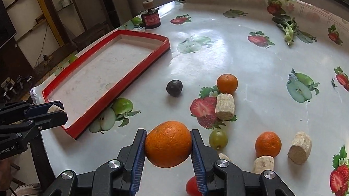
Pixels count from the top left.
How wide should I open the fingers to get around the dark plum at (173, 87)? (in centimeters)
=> about 2.6 centimeters
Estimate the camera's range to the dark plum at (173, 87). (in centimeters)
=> about 26.3 centimeters
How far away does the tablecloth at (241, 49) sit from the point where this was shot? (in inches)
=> about 13.1 inches
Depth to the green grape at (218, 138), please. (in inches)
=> about 7.3 inches
